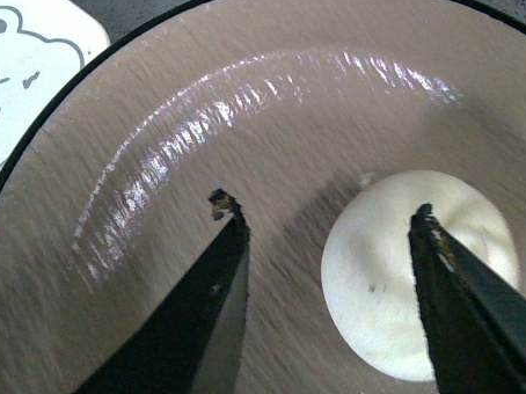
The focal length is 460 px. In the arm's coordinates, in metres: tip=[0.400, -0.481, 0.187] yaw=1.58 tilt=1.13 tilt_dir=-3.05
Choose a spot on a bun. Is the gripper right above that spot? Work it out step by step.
Bun: at (377, 292)
Where the gripper would land: (333, 284)
Error right in the image: about 0.013 m
Error up in the image: about -0.005 m
Image right, in the arm's axes = (cos(yaw), sin(yaw)) = (cos(1.58), sin(1.58)) = (-0.009, 1.000)
Image up, in the arm's axes = (-sin(yaw), cos(yaw)) = (-1.000, -0.009)
Move = error right * image right + error up * image up = 0.013 * (-0.009, 1.000) + (-0.005) * (-1.000, -0.009) = (0.005, 0.013) m
Target = tip + move = (0.400, -0.481) + (0.005, 0.013) = (0.405, -0.468) m
Distance to move = sqrt(0.005^2 + 0.013^2) = 0.014 m
Lined up (within 0.02 m)? 0.014 < 0.02, so yes
